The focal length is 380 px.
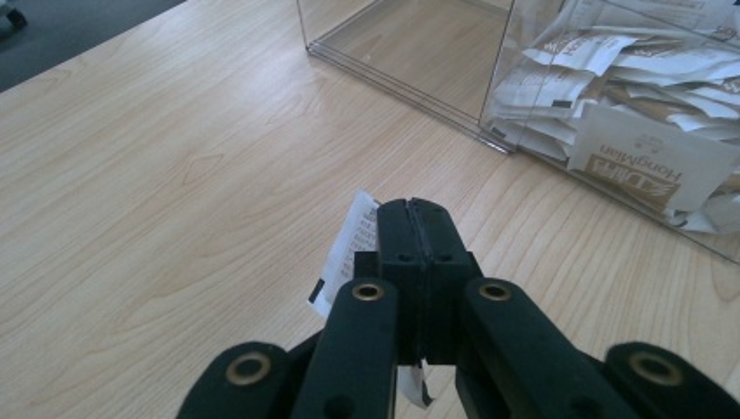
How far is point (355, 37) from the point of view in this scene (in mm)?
318

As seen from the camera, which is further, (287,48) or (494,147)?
(287,48)

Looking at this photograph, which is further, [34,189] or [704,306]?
[34,189]

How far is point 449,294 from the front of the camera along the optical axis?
3.17 inches

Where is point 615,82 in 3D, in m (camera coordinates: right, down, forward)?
(0.134, -0.068, 0.203)

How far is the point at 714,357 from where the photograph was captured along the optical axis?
17.5cm

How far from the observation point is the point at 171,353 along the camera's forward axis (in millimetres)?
179

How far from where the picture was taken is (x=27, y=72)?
4.090 feet

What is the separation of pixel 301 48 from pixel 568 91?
209 millimetres

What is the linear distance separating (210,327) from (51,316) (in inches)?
3.26

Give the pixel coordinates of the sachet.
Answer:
(356,248)

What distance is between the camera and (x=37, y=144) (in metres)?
0.257

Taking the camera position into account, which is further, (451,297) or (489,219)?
(489,219)

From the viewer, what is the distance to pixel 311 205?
8.88 inches

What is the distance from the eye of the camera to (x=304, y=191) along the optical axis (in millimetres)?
232

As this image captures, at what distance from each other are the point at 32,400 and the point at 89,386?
2.4cm

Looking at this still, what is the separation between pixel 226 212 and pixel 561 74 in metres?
0.207

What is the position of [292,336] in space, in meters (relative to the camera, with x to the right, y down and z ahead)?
(-0.037, 0.062, 0.183)
